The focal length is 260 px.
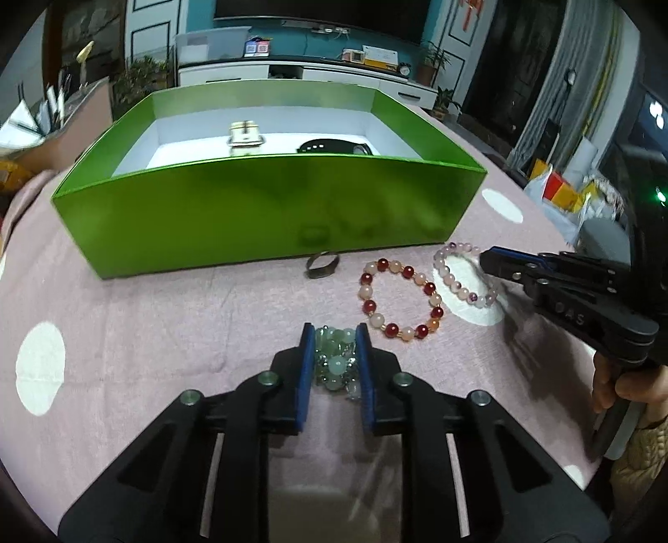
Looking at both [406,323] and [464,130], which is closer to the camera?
[406,323]

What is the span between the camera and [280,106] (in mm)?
254

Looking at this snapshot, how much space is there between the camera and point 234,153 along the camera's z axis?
0.143 meters

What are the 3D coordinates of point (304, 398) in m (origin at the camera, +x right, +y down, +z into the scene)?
(-0.009, 0.043, 0.074)

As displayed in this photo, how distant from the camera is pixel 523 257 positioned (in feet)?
0.488

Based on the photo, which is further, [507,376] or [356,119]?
[356,119]

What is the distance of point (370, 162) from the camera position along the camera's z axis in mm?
121

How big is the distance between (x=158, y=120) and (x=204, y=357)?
10.70 inches

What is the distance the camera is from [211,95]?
0.214 m

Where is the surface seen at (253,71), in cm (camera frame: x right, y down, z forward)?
(-52.1, -125.2, 124.9)

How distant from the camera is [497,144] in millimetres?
1963

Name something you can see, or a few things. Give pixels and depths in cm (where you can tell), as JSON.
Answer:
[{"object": "bunched pale green bead bracelet", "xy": [336, 364]}, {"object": "white floor", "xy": [198, 150], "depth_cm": 23.4}, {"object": "small dark metal ring", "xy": [322, 265]}]

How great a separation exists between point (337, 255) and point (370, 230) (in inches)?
1.07

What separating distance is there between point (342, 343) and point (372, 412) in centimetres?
5.9

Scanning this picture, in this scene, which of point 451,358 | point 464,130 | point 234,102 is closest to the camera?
point 451,358

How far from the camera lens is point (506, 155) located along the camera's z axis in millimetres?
1904

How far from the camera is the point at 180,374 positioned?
0.104 metres
